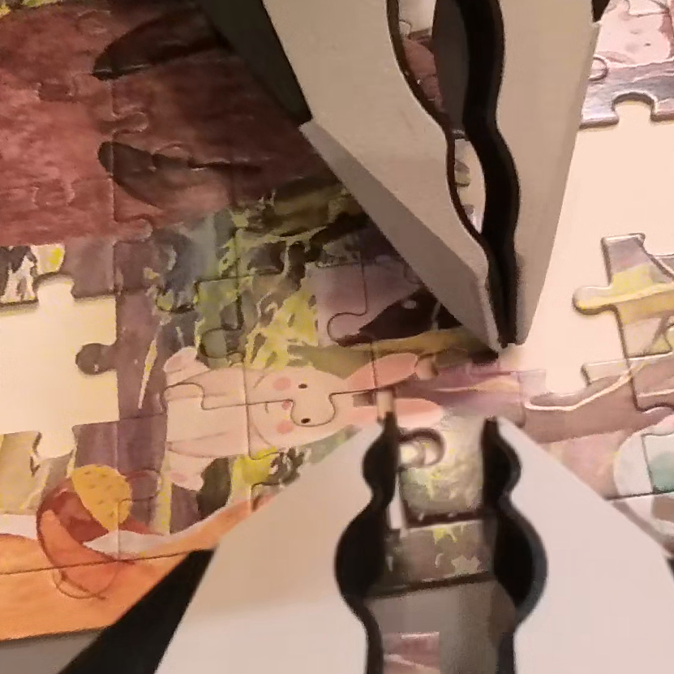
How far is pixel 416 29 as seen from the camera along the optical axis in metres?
0.208

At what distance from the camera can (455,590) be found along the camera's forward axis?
13.8 cm

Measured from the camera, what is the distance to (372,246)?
179 millimetres

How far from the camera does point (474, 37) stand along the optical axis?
143mm

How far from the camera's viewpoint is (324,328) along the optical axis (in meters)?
0.171

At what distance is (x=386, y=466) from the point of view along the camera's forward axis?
0.121 m

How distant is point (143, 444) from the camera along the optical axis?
16.5 centimetres

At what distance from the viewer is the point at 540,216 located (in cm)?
14.0

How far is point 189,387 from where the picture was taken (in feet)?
0.558
